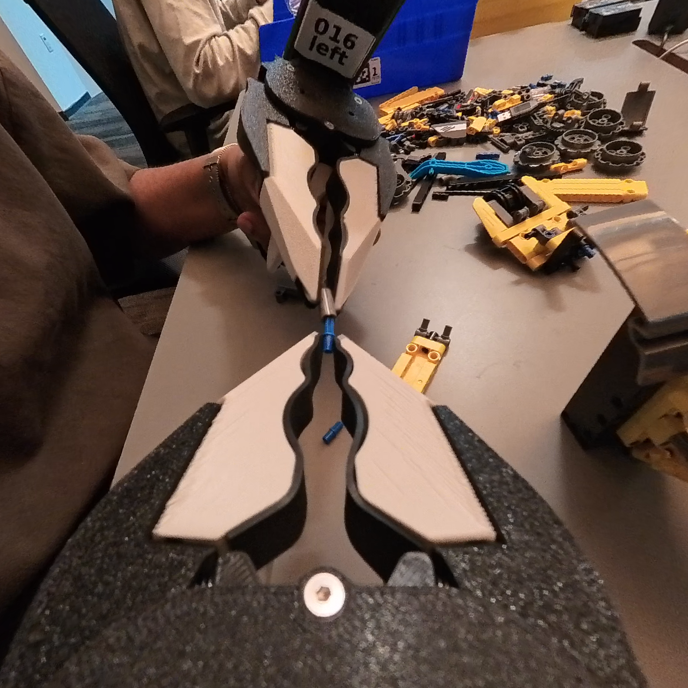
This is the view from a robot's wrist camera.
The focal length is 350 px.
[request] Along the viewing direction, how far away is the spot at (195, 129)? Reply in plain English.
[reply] Looking through the camera, the spot at (195, 129) is about 0.933 metres away.
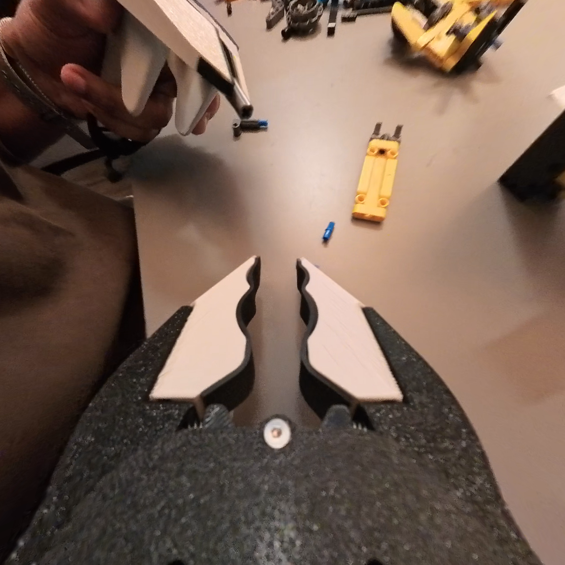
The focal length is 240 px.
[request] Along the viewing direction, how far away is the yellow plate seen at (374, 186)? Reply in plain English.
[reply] Looking through the camera, the yellow plate seen at (374, 186) is about 0.185 metres away.
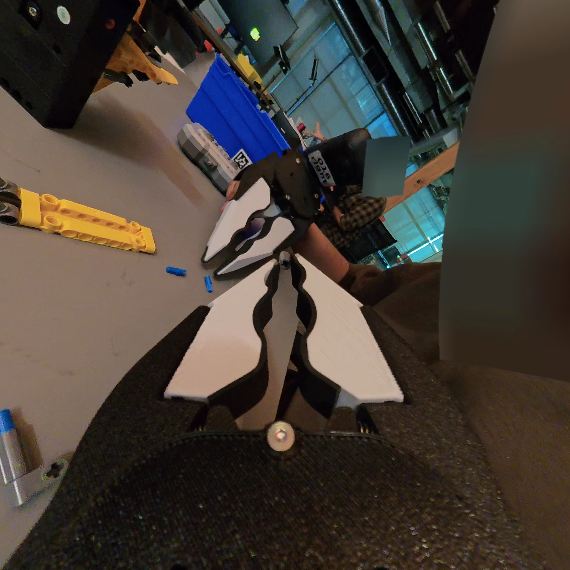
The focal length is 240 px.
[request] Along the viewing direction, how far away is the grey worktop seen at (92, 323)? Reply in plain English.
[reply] Looking through the camera, the grey worktop seen at (92, 323) is about 0.131 metres away.
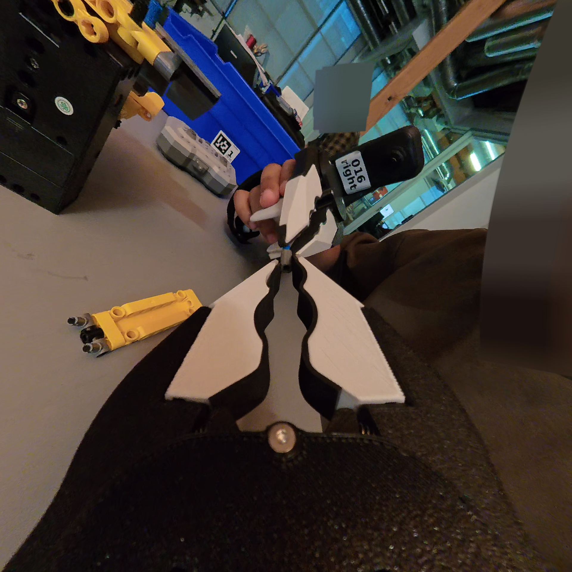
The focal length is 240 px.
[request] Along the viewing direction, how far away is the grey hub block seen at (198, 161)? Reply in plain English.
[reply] Looking through the camera, the grey hub block seen at (198, 161) is about 0.301 metres away.
